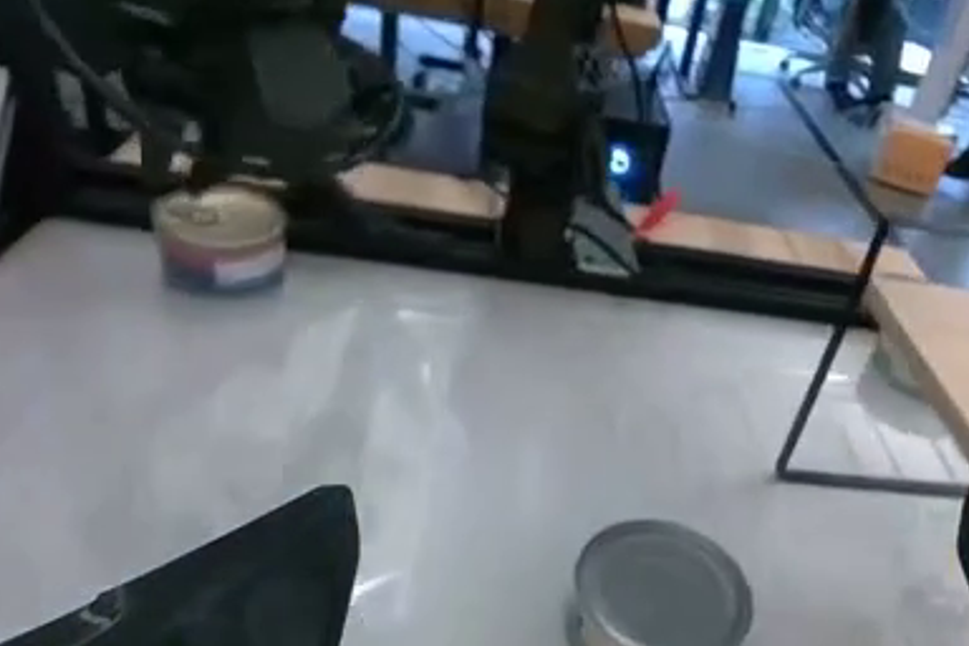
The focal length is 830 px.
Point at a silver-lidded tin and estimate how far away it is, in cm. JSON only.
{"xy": [659, 619], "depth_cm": 37.5}
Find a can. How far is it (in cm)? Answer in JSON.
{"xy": [220, 228], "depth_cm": 55.4}
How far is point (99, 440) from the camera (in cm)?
43.7
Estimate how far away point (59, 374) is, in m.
0.471
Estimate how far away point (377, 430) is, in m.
0.486
